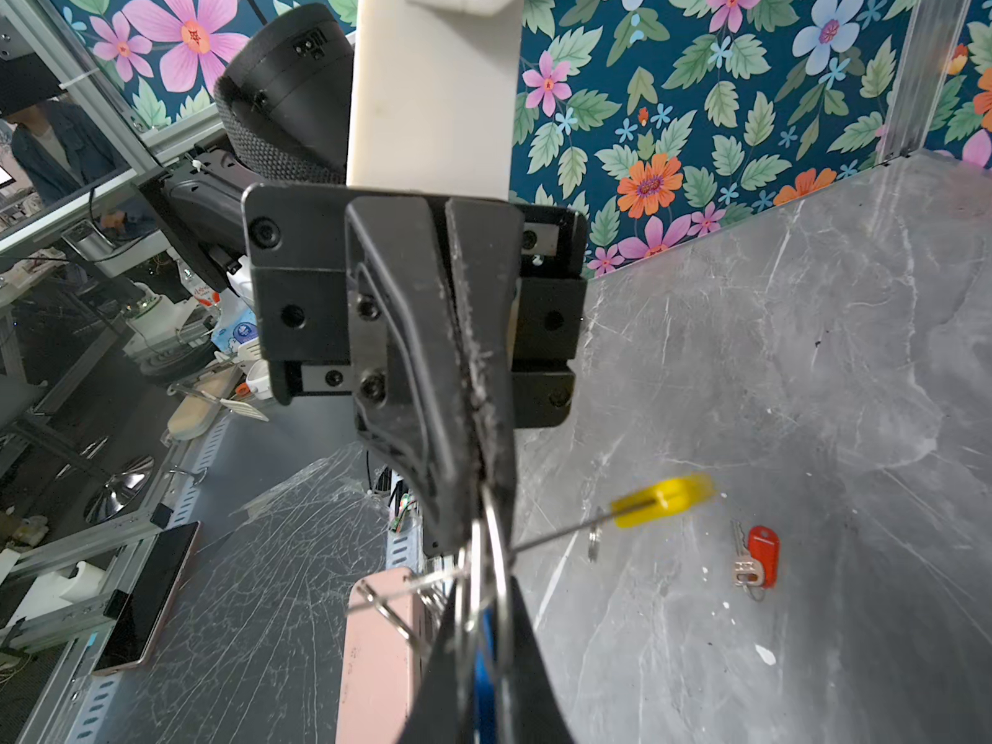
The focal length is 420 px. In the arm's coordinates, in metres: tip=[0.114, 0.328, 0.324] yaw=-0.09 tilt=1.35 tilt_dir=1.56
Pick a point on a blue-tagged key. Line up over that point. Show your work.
Blue-tagged key: pixel (481, 669)
Going straight down, the gripper lands: below the picture
Gap right in the picture ≈ 0.008 m
Gap up in the picture ≈ -0.018 m, after correcting for the viewing angle (in raw pixels, the point is above the landing spot)
Picture right, in the arm's axes = (cos(yaw), sin(yaw)) = (cos(-0.09), sin(-0.09)) = (0.996, -0.090)
Picture up, in the arm's axes = (-sin(yaw), cos(yaw)) = (0.090, 0.996)
Move = gap right × picture right + gap up × picture up = 0.008 × (0.996, -0.090) + (-0.018) × (0.090, 0.996) = (0.006, -0.019) m
New position = tip + move = (0.114, 0.328) + (0.006, -0.019) = (0.120, 0.309) m
Length of the move = √(0.006² + (-0.019)²) = 0.01992 m
Lined up before moving (within 0.02 m)? 0.01992 < 0.02, so yes
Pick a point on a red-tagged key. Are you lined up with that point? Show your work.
Red-tagged key: pixel (761, 552)
Going straight down, the gripper lands: below the picture
Gap right in the picture ≈ 0.141 m
Gap up in the picture ≈ 0.126 m
Picture right, in the arm's axes = (cos(yaw), sin(yaw)) = (cos(-0.09), sin(-0.09)) = (0.996, -0.090)
Picture up, in the arm's axes = (-sin(yaw), cos(yaw)) = (0.090, 0.996)
Move = gap right × picture right + gap up × picture up = 0.141 × (0.996, -0.090) + 0.126 × (0.090, 0.996) = (0.152, 0.113) m
New position = tip + move = (0.114, 0.328) + (0.152, 0.113) = (0.266, 0.441) m
Length of the move = √(0.152² + 0.113²) = 0.189 m
Lined up (within 0.02 m)? 0.189 ≥ 0.02, so no
